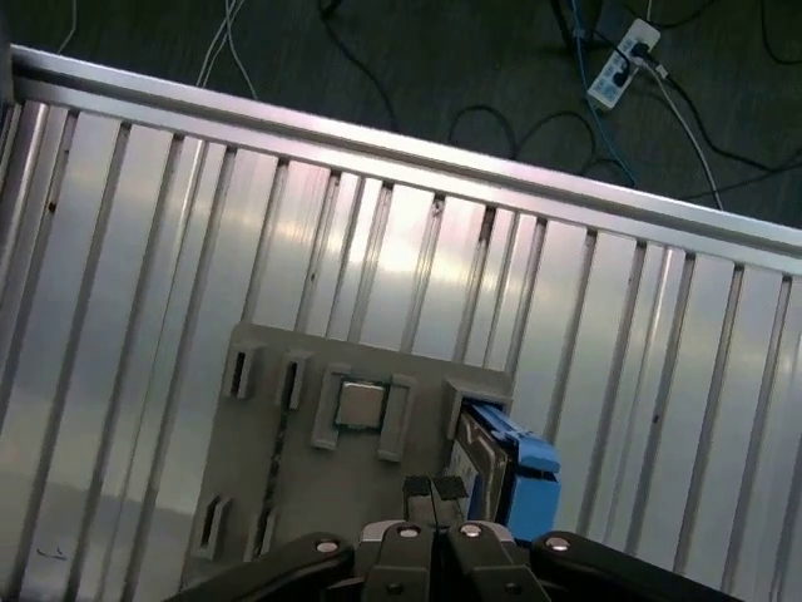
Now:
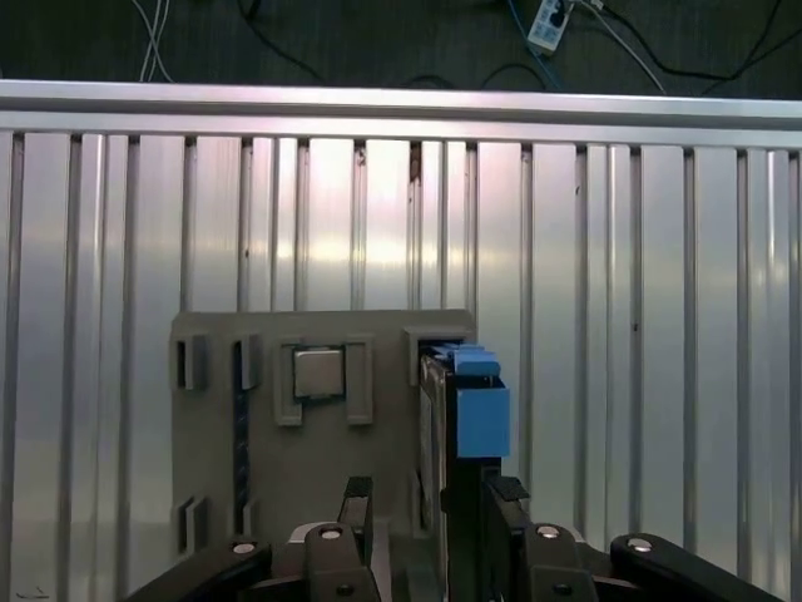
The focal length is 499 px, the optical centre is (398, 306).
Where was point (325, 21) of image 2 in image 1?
[396, 34]
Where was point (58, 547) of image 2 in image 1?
[84, 514]
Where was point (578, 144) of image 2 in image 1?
[639, 240]
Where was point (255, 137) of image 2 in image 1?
[344, 172]
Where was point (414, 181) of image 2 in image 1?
[482, 241]
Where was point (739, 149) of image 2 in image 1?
[786, 275]
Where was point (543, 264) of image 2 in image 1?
[585, 343]
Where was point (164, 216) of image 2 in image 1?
[245, 227]
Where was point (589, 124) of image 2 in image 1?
[652, 223]
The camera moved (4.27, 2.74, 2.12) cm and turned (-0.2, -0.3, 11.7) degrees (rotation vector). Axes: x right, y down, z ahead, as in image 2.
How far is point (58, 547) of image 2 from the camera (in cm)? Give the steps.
Same point in image 1: (84, 514)
Lens distortion: small
Corrected for the turn = (84, 514) rotated by (0.2, 0.3, -11.7) degrees = (136, 570)
Parallax in x = 136 - 58 = 78 px
Pixels from centre = 136 - 398 = -262 px
Depth = (focal length × move right - pixels from centre × move ahead) / parallax = (499 × 4.27 - (-262) × 2.12) / 78 = (2130.73 - (-555.44)) / 78 = 2686.17 / 78 = 34.4 cm
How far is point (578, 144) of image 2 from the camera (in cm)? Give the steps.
Same point in image 1: (639, 240)
Lens distortion: small
Corrected for the turn = (639, 240) rotated by (0.2, 0.3, -11.7) degrees = (624, 190)
Parallax in x = 624 - 578 = 46 px
Pixels from centre = 624 - 398 = 226 px
Depth = (focal length × move right - pixels from centre × move ahead) / parallax = (499 × 4.27 - 226 × 2.12) / 46 = (2130.73 - 479.12) / 46 = 1651.61 / 46 = 35.9 cm
